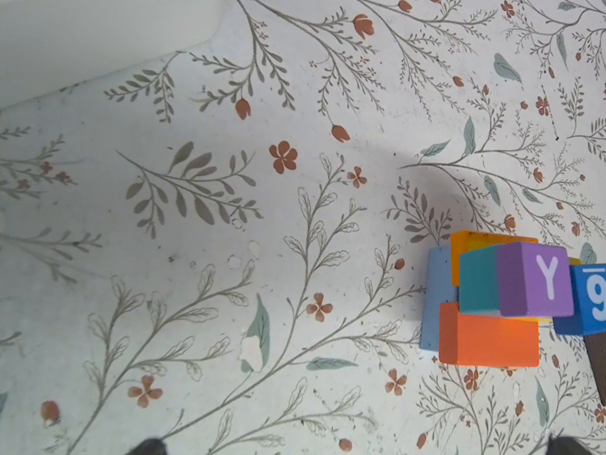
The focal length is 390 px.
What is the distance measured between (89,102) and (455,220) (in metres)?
0.21

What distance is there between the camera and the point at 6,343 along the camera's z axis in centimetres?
17.0

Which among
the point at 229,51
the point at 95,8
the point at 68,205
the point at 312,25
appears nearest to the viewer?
the point at 95,8

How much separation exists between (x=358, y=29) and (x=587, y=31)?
26.7 centimetres

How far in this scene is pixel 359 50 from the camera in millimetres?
250

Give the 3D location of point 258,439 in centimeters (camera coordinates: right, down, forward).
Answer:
(-2.0, 9.6, 19.1)

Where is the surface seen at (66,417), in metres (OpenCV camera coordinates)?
(-0.092, 0.072, 0.171)

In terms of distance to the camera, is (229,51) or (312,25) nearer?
(229,51)

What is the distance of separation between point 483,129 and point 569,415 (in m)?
0.21

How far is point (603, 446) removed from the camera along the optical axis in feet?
0.87

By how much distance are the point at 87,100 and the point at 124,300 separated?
86 mm

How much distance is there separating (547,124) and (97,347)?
0.34 meters

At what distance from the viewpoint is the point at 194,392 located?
0.612ft

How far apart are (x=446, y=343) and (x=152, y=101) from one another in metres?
0.18

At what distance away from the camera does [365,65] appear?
0.820 ft

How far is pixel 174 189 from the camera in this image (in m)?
0.20

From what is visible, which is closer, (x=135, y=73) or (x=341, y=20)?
(x=135, y=73)

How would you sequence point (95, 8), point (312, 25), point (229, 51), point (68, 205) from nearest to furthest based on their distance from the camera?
point (95, 8) < point (68, 205) < point (229, 51) < point (312, 25)

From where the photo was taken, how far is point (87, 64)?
0.18 meters

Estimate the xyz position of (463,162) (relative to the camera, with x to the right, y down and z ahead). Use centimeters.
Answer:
(11.5, -4.4, 26.5)

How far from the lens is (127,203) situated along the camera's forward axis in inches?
7.56

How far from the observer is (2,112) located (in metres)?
0.18

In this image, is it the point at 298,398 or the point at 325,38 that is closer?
the point at 298,398
